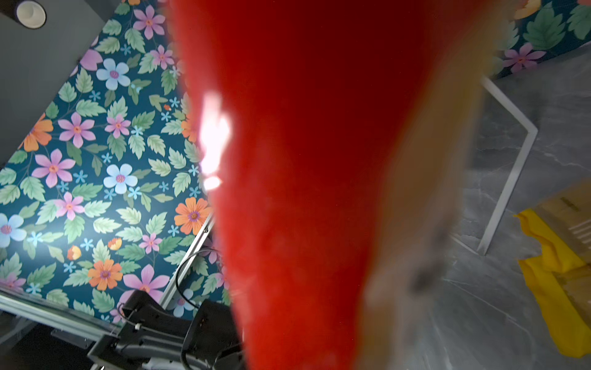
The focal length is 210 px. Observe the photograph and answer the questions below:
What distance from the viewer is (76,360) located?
67.5 centimetres

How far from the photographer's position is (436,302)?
0.327 meters

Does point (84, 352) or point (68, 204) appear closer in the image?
point (68, 204)

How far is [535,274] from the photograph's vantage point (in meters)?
0.231

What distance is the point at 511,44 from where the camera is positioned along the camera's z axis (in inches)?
15.35

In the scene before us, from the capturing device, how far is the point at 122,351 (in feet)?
1.094

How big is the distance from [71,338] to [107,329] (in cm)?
16.5

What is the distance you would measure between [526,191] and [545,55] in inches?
10.59

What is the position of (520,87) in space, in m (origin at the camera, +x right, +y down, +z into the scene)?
(0.391, -0.159, 0.383)

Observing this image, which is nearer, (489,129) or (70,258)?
(489,129)

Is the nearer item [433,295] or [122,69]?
[433,295]

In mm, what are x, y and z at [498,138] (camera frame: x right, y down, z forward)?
(339, -66, 371)

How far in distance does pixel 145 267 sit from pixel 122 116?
18.04 inches

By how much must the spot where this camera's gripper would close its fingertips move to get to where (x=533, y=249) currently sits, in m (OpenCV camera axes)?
(0.282, 0.033, 0.164)

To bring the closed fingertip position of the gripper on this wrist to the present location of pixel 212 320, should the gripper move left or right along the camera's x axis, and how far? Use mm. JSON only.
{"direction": "left", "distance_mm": 123}

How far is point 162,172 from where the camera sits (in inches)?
26.92

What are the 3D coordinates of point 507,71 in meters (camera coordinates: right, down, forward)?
(0.414, -0.210, 0.431)

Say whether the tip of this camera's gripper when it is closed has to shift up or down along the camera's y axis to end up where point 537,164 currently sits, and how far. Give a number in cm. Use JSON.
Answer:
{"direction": "up", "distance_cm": 6.9}

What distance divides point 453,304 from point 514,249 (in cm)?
10.8

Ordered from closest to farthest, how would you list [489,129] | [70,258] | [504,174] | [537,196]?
1. [537,196]
2. [504,174]
3. [489,129]
4. [70,258]

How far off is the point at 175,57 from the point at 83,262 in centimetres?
66.5

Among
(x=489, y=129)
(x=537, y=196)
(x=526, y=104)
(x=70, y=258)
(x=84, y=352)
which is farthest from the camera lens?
(x=84, y=352)

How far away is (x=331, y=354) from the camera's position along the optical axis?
66mm

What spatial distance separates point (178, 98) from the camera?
69.5 cm

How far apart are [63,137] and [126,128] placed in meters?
0.159

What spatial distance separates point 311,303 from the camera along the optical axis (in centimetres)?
6.9

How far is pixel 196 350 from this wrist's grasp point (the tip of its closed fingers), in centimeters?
27.0
